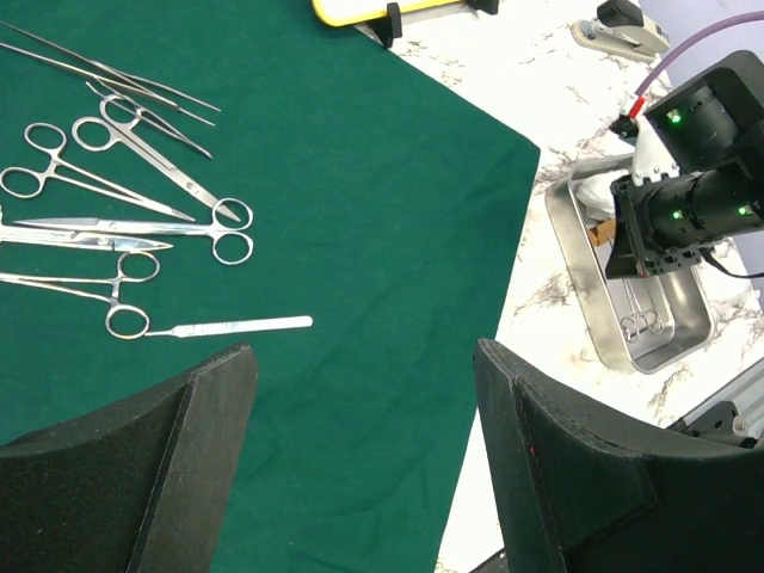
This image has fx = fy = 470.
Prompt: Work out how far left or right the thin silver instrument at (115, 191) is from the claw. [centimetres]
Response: For the thin silver instrument at (115, 191): 19.5 centimetres left.

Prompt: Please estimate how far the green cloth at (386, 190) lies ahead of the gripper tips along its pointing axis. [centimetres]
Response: The green cloth at (386, 190): 28.0 centimetres.

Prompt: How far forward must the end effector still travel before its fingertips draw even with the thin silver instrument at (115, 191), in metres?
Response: 0.203 metres ahead.

